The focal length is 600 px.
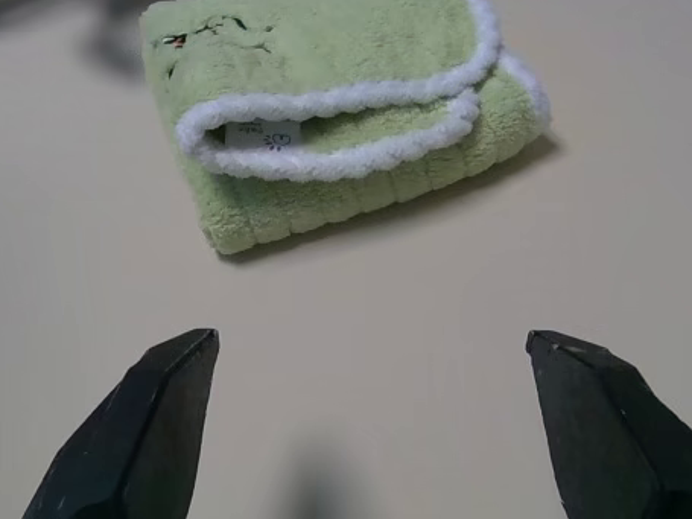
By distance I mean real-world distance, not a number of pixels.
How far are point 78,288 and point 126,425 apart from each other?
12.8 cm

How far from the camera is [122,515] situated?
0.07m

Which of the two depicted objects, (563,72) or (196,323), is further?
(563,72)

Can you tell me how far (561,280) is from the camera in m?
0.18

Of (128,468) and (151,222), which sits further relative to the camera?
(151,222)

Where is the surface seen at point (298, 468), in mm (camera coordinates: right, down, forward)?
(-12, 52, 148)

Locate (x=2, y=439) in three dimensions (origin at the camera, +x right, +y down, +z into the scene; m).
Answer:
(-0.096, 0.050, 0.159)

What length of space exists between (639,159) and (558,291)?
0.07m

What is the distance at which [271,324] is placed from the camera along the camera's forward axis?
179mm

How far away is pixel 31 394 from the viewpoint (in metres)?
0.17

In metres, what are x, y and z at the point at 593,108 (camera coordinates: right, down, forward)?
(0.092, -0.056, 0.233)

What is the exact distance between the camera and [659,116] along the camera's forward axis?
0.23m

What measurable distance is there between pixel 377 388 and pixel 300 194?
71mm

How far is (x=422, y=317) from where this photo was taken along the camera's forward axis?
17.6 centimetres

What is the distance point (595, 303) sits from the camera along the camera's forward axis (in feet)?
0.57

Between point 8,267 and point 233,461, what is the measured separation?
0.12m

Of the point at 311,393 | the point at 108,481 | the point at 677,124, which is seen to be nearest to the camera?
the point at 108,481

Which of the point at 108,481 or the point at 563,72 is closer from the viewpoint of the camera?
the point at 108,481

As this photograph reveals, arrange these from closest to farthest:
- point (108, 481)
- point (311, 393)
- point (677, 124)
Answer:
point (108, 481), point (311, 393), point (677, 124)

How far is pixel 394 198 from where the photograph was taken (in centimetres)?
20.5

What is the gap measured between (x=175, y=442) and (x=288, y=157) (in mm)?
115

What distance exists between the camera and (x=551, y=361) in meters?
0.11

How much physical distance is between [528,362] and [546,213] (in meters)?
0.06
